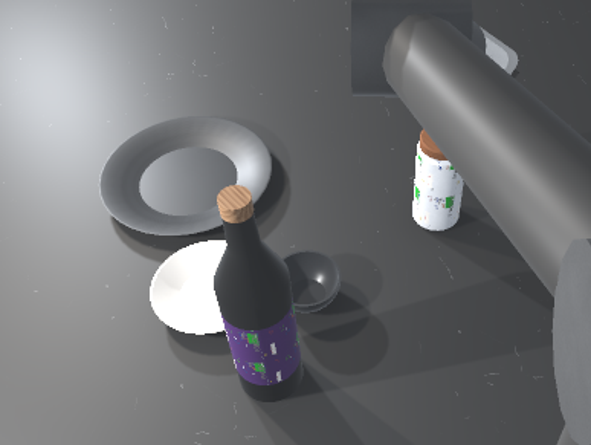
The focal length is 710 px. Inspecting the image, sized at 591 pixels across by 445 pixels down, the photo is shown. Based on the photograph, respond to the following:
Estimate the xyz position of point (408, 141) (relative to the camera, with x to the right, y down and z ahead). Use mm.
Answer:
(177, -127, 1103)

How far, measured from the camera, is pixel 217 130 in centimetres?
113.0

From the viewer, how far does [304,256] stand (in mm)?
923

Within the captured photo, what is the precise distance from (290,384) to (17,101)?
0.740 m

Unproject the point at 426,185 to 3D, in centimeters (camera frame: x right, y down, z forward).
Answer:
(17.1, -4.8, 91.3)

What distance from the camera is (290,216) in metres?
1.015

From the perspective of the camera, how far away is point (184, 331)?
869mm

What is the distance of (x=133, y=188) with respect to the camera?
1068mm

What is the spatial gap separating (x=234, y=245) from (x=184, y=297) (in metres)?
0.303

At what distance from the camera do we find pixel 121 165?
1091 mm

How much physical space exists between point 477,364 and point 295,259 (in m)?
0.267

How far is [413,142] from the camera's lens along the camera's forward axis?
1100mm

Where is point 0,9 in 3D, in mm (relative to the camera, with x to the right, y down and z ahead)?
(-568, -410, 1442)

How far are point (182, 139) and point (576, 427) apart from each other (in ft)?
3.201

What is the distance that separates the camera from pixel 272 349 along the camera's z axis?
739mm

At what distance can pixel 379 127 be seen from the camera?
1.130 metres
